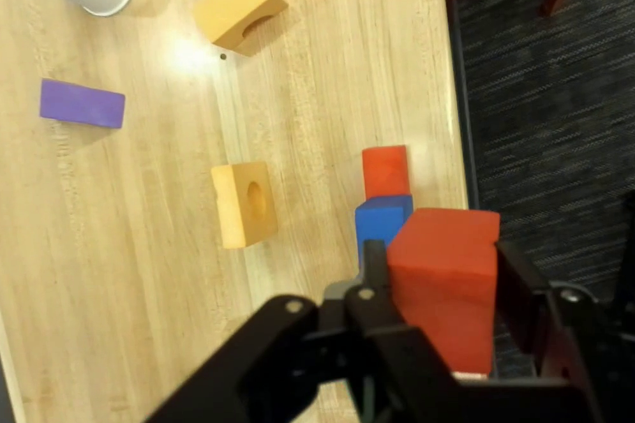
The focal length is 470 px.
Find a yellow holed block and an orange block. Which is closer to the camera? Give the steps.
Yellow holed block: pixel (241, 179), depth ≈ 42.1 cm
Orange block: pixel (442, 256), depth ≈ 15.8 cm
Comparison: 15.8 < 42.1
Closer: orange block
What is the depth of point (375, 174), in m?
0.414
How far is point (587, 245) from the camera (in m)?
1.369
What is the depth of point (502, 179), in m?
1.404
